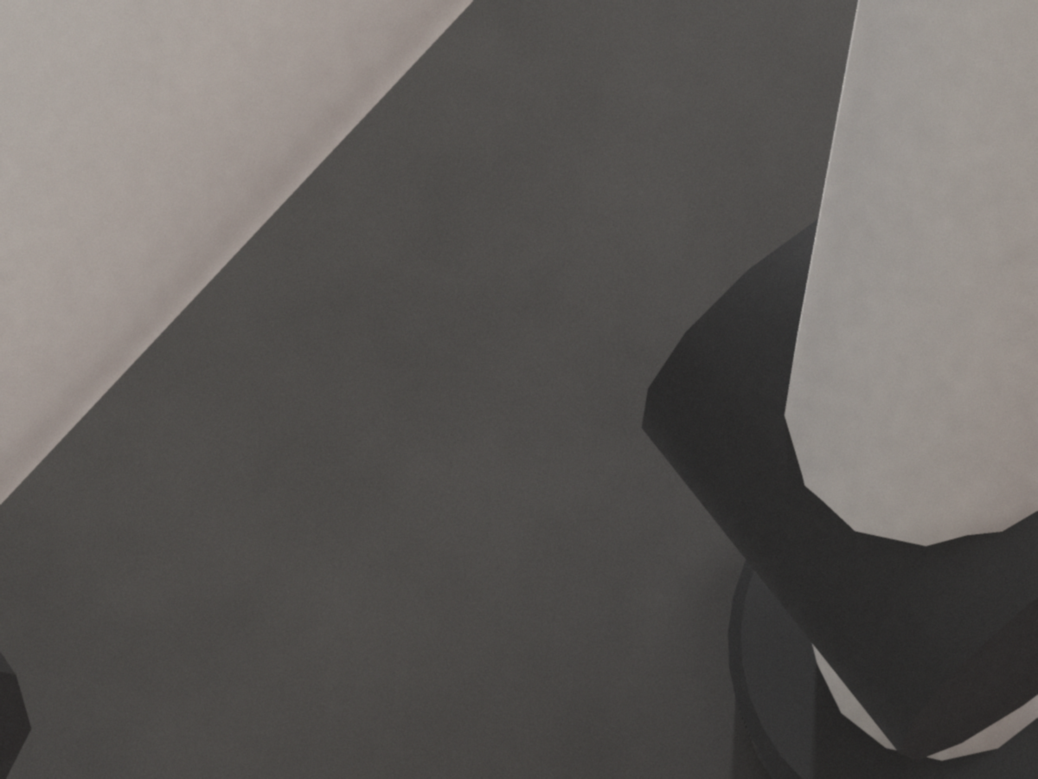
Q1. Camera distance of pixel <1004, 27>? I need it in millimetres. Leave out the unit.
A1. 483

Q2. Pixel <20, 140> is how far from the camera? I need it in millimetres. Leave out the unit.
A2. 346

Q3. Is pixel <575, 59> nearer to the point the photo was taken from than pixel <407, 2>?
A3. nope

Q4. At what distance from the camera does pixel <643, 628> appear? I need it in millimetres. Leave out the unit.
A4. 900

Q5. Please determine whether pixel <494, 362> is closer to the camera than pixel <1013, 13>.
A5. nope

